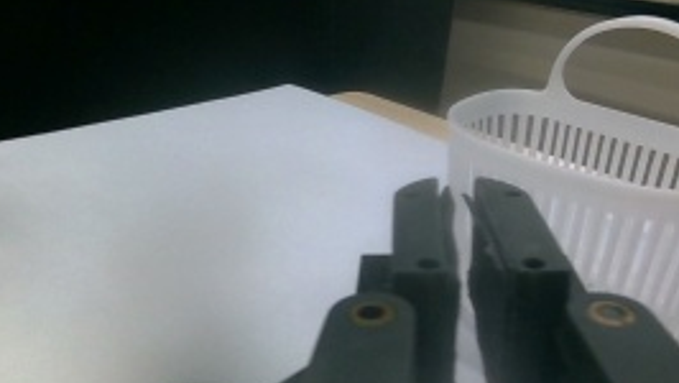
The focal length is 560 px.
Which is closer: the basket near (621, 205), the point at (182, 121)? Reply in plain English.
Closer: the basket near (621, 205)

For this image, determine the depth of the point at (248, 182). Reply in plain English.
16 inches.

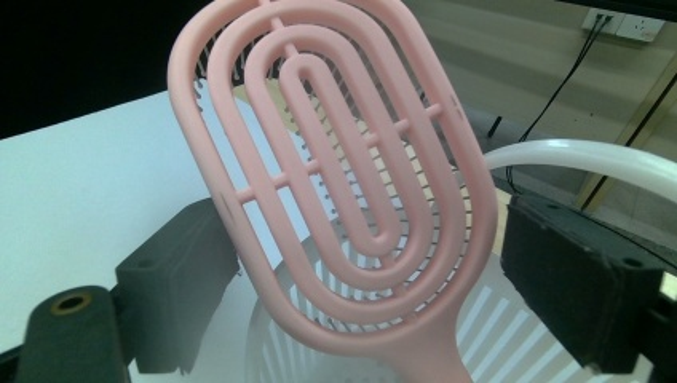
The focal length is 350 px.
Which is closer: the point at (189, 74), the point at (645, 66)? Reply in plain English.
Closer: the point at (189, 74)

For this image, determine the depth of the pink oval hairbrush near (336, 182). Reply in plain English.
3 inches.

